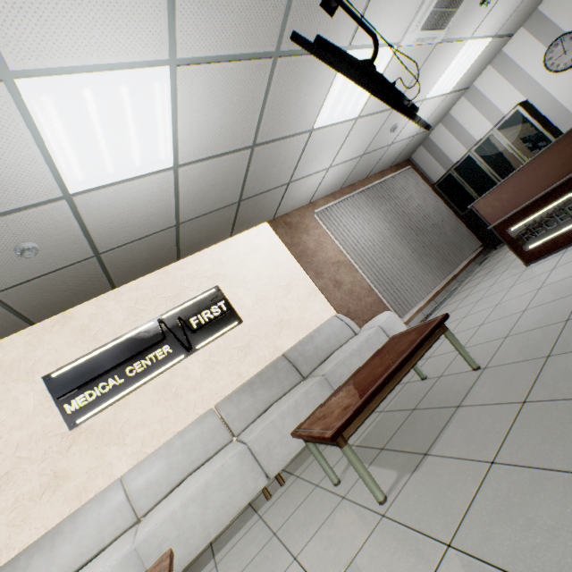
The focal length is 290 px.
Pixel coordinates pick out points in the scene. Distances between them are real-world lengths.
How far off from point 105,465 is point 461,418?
3.78 metres

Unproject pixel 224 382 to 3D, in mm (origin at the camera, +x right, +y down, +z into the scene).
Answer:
(-882, 1397, 4121)

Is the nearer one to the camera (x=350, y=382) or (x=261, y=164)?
(x=350, y=382)

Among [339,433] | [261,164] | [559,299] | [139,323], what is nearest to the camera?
[339,433]

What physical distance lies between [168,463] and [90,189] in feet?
9.99

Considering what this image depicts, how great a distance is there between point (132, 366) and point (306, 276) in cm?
312

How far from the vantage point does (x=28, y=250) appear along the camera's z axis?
259 centimetres

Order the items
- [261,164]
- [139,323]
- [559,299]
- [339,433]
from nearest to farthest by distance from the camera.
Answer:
[339,433], [559,299], [261,164], [139,323]

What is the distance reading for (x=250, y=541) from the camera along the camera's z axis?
250cm

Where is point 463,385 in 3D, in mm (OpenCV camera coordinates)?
(1512, 849, 2438)

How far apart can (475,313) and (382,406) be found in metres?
1.91

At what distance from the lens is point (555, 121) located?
5.62 meters

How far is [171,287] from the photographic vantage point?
4457 mm

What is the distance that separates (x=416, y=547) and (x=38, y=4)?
3332 mm

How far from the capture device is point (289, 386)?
160 inches

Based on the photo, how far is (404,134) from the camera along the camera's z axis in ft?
20.5

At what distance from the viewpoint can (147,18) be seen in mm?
1792

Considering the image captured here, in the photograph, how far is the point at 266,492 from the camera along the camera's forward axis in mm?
2990

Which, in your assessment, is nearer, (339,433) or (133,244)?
(339,433)

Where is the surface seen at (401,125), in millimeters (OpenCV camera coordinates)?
(2324, -3221, 5742)

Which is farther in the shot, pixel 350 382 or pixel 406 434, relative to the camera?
pixel 350 382

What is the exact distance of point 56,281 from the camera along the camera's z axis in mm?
3258

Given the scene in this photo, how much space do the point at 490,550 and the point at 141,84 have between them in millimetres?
3312
